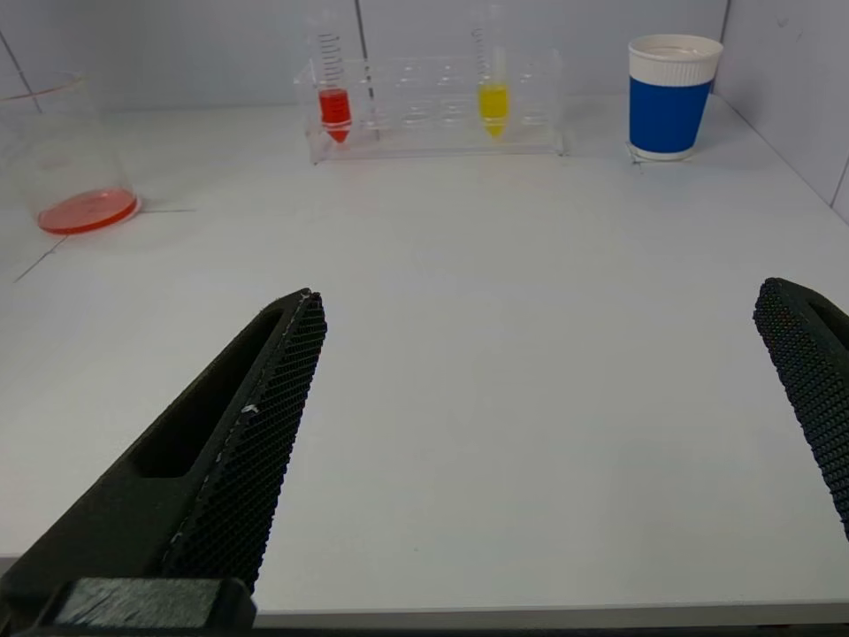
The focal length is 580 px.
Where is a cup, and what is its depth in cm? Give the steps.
Location: (674, 60)
Endpoints: (630, 97), (707, 97)
Size in pixels = 707 − 630 = 77 px
Real size ≈ 6.3 cm
Distance = focal length × real size / size in pixels = 580 × 6.3 / 77 = 47.5 cm
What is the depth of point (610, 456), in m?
0.264
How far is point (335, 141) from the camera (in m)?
0.541
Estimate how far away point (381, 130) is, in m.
0.555
